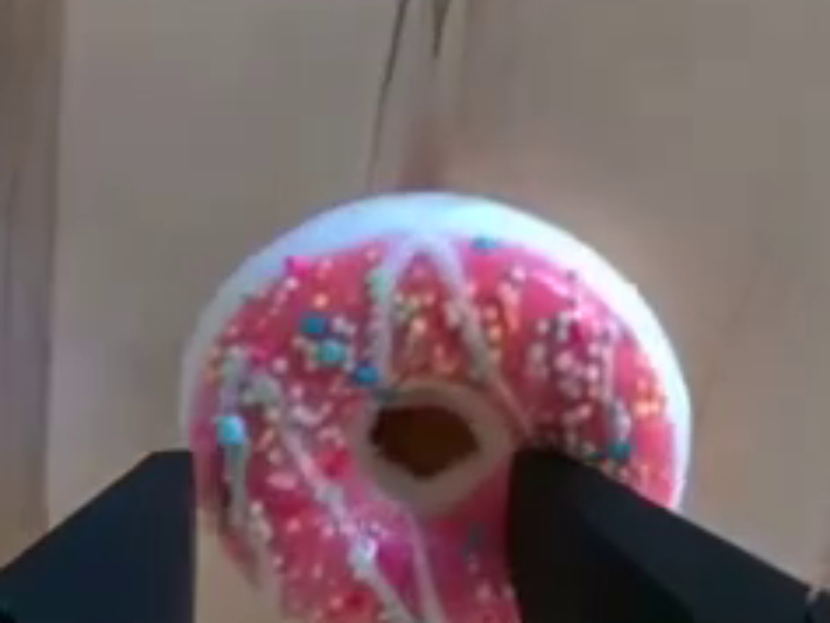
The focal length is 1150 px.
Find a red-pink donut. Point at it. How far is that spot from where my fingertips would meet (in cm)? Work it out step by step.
Where the fingertips would meet: pixel (378, 498), depth ≈ 10.9 cm
Red-pink donut: pixel (429, 337), depth ≈ 10.3 cm
Forward = object depth − fingertip depth = 10.3 − 10.9 = -0.6 cm
Right of the fingertips ≈ 0.4 cm
Down from the fingertips ≈ -1.5 cm
Straight-line distance = √(forward² + right² + down²) = √((-0.6)² + 0.4² + (-1.5)²) = 1.7 cm
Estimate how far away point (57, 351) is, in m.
0.139
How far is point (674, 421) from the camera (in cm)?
10.3
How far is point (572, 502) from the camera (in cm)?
9.3
